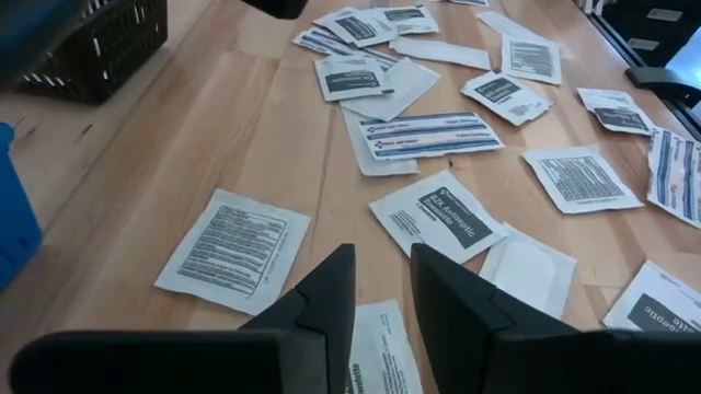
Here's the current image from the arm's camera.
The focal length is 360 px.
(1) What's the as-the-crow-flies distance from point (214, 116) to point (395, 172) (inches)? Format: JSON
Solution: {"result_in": 4.7}
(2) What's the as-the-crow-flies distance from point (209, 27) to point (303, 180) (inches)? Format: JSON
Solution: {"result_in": 7.5}
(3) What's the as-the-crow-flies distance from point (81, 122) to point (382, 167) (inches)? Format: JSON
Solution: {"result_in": 7.1}
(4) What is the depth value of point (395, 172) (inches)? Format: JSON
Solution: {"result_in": 8.2}
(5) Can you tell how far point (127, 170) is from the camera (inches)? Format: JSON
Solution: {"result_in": 7.4}
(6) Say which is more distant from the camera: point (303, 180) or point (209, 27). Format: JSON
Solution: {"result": "point (209, 27)"}
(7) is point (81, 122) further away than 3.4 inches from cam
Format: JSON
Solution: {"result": true}
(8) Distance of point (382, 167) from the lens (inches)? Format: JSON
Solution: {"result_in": 8.2}
